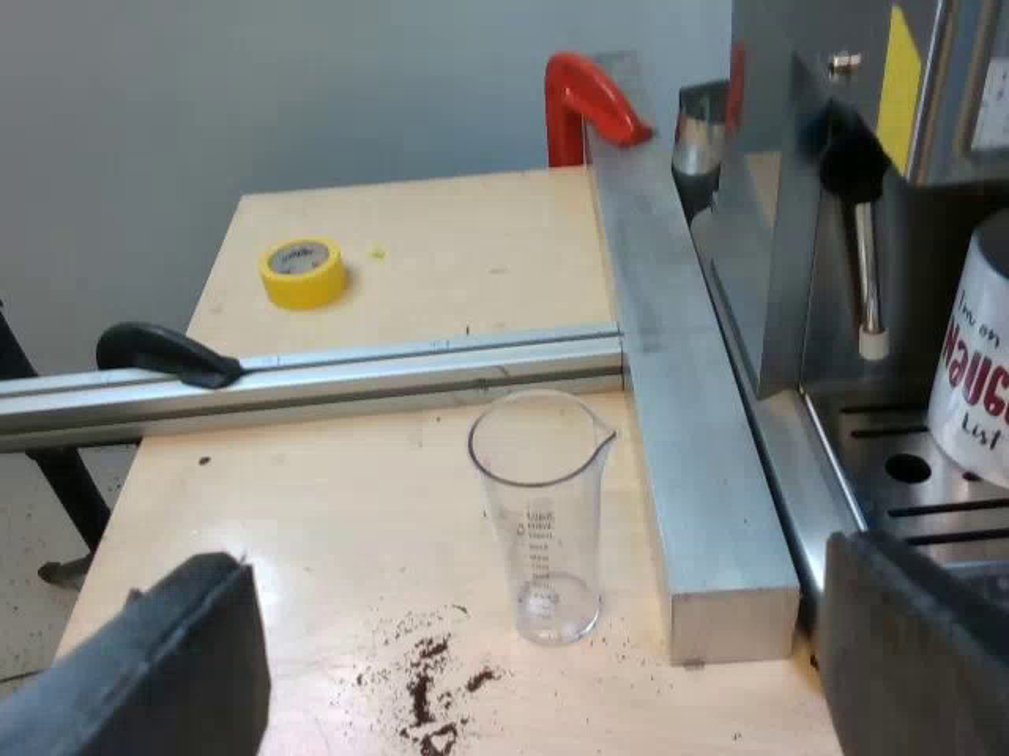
Q: Counting the red clamp seen at (579, 87) and the white mug seen at (968, 405), how many lie further left in the image than the white mug seen at (968, 405): one or none?
A: one
Q: If you covered the half of the photo that does show the white mug seen at (968, 405), which half would stay visible, left or right?
A: left
Q: If the camera may only move in a straight line, which of the yellow tape roll seen at (303, 274) or the white mug seen at (968, 405) is the shorter trip to bump?
A: the white mug
Q: With y measured upward from the image's bottom edge, is the y of the red clamp seen at (579, 87) less than the y of the yellow tape roll seen at (303, 274)?
A: no
